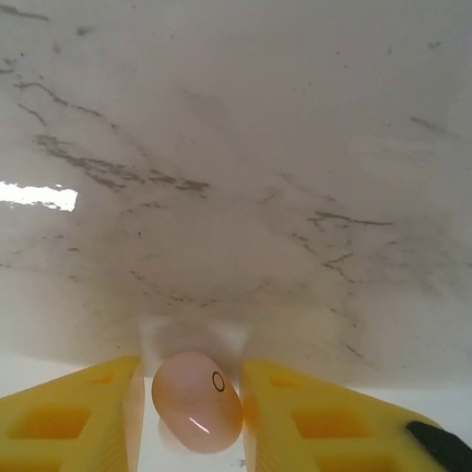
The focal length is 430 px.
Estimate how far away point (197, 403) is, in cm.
8.2
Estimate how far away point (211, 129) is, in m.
0.069
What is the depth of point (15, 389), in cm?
10.3
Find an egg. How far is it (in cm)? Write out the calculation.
Location: (196, 400)
Edge pixels: (167, 360), (227, 446)
Span in the image = √((227 − 167)² + (446 − 360)²) = 105 px
Real span ≈ 2.0 cm
Distance from the camera = focal length × real span ÷ span in the image = 430 × 2.0 ÷ 105 = 8.2 cm
